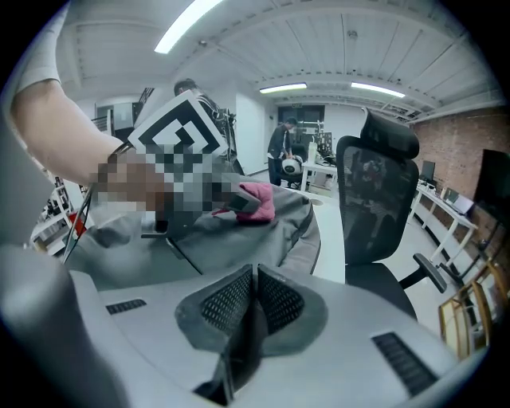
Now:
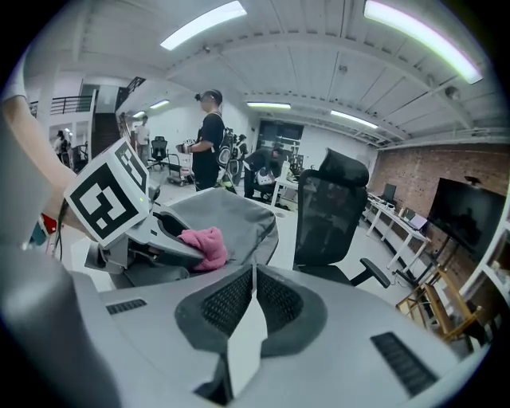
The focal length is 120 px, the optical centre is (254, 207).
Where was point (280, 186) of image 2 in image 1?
[309, 172]
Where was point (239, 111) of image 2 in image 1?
[253, 101]
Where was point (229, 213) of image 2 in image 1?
hidden
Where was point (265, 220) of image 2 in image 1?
[296, 211]
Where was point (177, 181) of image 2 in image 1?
hidden
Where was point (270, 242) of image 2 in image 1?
[308, 247]
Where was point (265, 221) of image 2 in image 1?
[297, 214]
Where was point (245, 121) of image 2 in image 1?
[261, 110]
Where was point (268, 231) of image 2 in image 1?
[303, 229]
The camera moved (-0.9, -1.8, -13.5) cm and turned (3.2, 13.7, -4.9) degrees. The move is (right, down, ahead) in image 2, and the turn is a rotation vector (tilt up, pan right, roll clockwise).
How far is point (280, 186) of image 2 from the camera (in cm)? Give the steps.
Match in image 1: (309, 172)
Lens distortion: small
With the camera's turn undone = (309, 172) rotated by (-3.2, -13.7, 4.9) degrees = (279, 185)
Disparity in x = 279 − 280 = -1 px, too small to triangulate
Estimated depth ≈ 283.6 cm
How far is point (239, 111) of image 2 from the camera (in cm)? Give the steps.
Match in image 1: (253, 101)
Lens distortion: too large to triangulate
Estimated depth ≈ 312.2 cm
